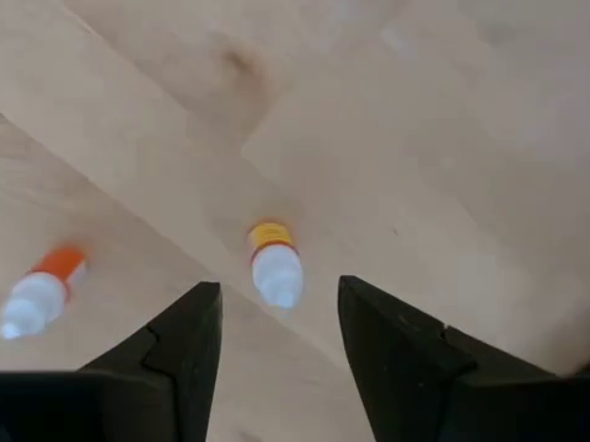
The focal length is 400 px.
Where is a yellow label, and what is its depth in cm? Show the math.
Pixel: (269, 232)
Edge pixels: (249, 238), (288, 233)
Span in pixels = √((288 − 249)² + (238 − 233)²) = 39 px
Physical span ≈ 1.7 cm
Depth = focal length × physical span / span in pixels = 400 × 1.7 / 39 = 17.4 cm
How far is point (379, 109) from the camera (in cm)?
15.7
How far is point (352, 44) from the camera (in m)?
0.15
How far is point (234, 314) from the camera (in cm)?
18.6
